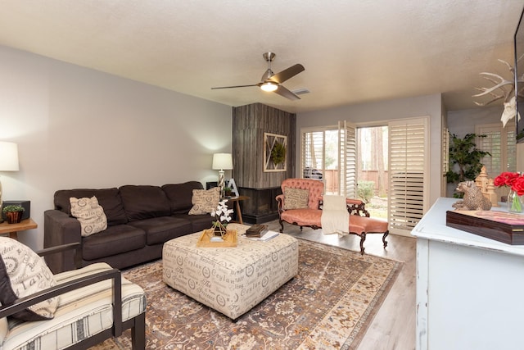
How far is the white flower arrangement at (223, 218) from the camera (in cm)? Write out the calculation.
Edges: (228, 200), (213, 235)
Physical size ≈ 40.8 cm
Size in the image = sqrt((228 - 213)^2 + (235 - 200)^2) = 38 px
Focal length ≈ 250 px
Depth = focal length * physical size / size in the image = 250 * 40.8 / 38 = 268.4 cm
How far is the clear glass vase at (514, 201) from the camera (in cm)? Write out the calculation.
Edges: (515, 191), (515, 212)
Physical size ≈ 11.8 cm
Size in the image = 212 - 191 = 21 px
Depth = focal length * physical size / size in the image = 250 * 11.8 / 21 = 140.5 cm
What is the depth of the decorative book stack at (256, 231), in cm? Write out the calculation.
Edges: (246, 230), (267, 230)
Physical size ≈ 24.0 cm
Size in the image = 267 - 246 = 21 px
Depth = focal length * physical size / size in the image = 250 * 24.0 / 21 = 285.7 cm
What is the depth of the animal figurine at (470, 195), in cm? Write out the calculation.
Edges: (452, 205), (491, 205)
Physical size ≈ 23.2 cm
Size in the image = 491 - 452 = 39 px
Depth = focal length * physical size / size in the image = 250 * 23.2 / 39 = 148.7 cm
